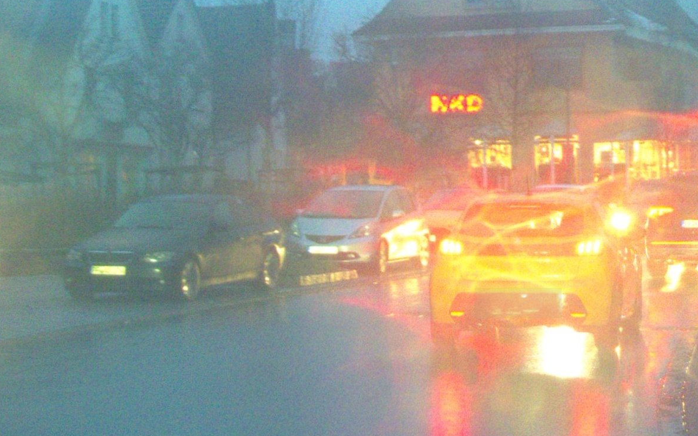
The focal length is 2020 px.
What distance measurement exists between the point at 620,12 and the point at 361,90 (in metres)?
30.9

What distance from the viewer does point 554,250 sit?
57.7 ft

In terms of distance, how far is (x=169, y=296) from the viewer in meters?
26.7

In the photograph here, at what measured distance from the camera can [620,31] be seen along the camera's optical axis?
74504mm

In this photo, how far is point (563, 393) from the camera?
17543 millimetres

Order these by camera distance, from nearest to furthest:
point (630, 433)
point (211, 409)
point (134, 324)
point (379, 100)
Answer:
point (211, 409) < point (630, 433) < point (134, 324) < point (379, 100)

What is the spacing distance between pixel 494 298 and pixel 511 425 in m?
1.11

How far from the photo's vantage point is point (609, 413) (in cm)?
1750

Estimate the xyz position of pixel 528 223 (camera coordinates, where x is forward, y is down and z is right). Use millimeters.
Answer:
(17704, 47, 1569)

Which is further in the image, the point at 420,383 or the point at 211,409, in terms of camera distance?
the point at 420,383

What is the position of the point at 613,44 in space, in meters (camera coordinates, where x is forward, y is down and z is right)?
(74.58, -6.36, 9.75)

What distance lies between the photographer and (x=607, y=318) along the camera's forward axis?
1751 centimetres

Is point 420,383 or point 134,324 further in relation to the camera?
point 134,324

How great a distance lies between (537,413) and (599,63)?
191 ft

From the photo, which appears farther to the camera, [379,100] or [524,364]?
[379,100]

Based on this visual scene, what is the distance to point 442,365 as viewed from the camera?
17.6 meters

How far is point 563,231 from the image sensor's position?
57.9ft

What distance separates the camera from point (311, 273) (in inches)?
1227

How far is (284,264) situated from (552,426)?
12595mm

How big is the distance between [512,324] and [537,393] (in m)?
0.63

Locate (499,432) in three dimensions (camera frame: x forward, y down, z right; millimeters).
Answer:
(17634, 1851, 1310)

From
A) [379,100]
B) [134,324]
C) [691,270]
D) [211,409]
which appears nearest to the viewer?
[211,409]

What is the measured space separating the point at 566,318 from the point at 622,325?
1.58ft
